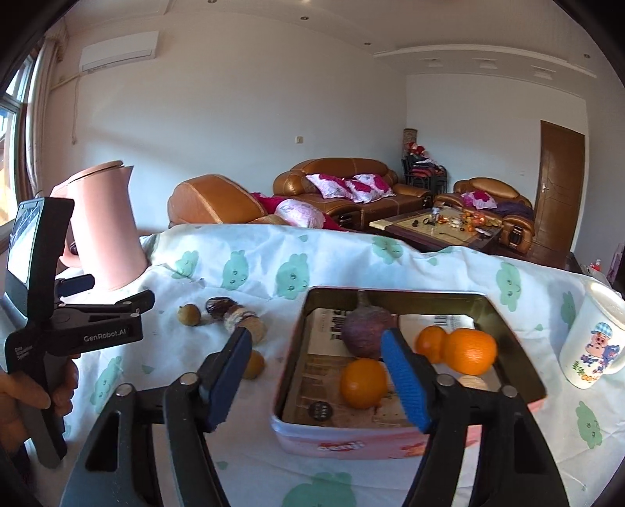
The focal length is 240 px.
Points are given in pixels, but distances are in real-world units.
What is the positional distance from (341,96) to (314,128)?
745 millimetres

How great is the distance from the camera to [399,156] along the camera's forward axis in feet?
12.920

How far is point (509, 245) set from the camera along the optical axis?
2345 mm

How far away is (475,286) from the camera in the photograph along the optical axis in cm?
24.2

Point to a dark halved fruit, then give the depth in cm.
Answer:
(219, 306), 23.9 cm

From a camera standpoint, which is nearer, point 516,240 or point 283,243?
point 283,243

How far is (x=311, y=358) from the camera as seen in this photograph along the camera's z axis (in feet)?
0.692

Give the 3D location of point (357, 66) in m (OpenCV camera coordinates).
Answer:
(0.652, -3.130, 2.666)

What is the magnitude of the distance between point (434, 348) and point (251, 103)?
2.779 meters

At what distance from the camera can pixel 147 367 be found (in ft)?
0.600

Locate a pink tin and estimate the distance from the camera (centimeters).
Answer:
(391,294), 23.4 centimeters

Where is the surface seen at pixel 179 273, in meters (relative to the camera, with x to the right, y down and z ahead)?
(-0.221, 0.007, 0.347)

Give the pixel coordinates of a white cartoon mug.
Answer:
[590,343]

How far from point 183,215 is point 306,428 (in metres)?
1.670

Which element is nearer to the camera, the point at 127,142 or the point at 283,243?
the point at 283,243

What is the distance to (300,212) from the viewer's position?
4.464 ft

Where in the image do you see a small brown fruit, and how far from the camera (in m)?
[189, 314], 0.241 m

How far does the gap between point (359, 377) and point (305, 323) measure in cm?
9.7

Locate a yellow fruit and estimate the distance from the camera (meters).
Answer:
(255, 365), 0.188 meters

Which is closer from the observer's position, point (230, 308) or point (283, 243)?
point (230, 308)

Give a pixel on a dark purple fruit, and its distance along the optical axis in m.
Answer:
(365, 331), 0.189 m

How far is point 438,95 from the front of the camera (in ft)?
10.162

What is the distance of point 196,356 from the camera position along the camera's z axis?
207 mm
